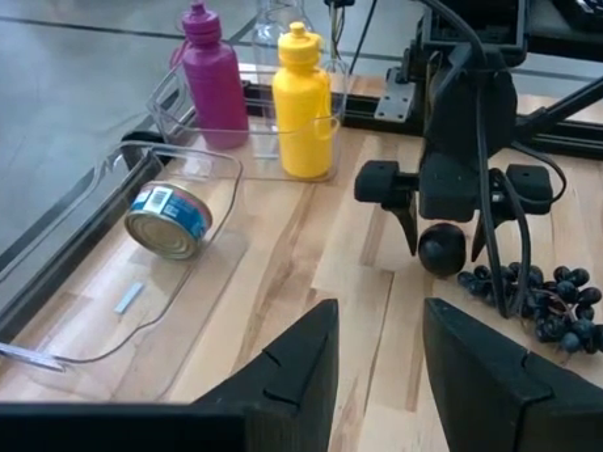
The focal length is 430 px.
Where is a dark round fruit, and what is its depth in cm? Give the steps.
Location: (442, 254)
Edge pixels: (418, 250), (464, 250)
Apparent span = 464 - 418 = 46 px
Real span ≈ 4.8 cm
Distance = focal length * real span / apparent span = 430 * 4.8 / 46 = 44.9 cm
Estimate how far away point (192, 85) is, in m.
0.580
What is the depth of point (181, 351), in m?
0.415
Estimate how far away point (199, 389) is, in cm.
38.7
